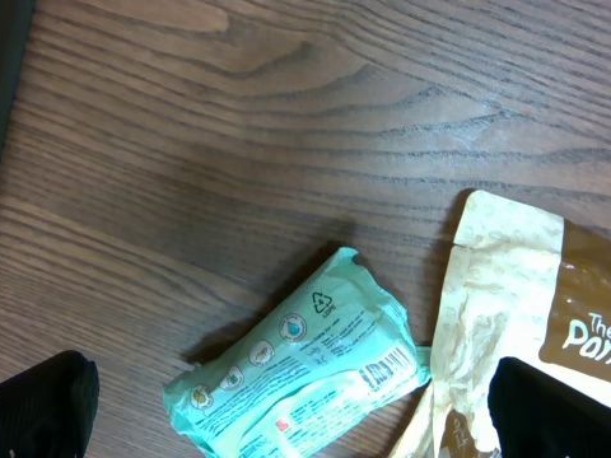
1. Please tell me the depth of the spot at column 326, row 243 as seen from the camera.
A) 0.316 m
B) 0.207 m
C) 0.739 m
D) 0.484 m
B)
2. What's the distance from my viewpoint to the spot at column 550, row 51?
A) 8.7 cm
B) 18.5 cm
B)
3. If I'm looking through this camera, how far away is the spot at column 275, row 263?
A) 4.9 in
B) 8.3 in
B)
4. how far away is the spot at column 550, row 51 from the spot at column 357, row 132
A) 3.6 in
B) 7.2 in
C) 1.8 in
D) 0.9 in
A)
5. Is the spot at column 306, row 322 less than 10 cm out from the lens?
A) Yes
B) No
B)
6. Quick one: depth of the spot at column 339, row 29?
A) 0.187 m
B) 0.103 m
A)
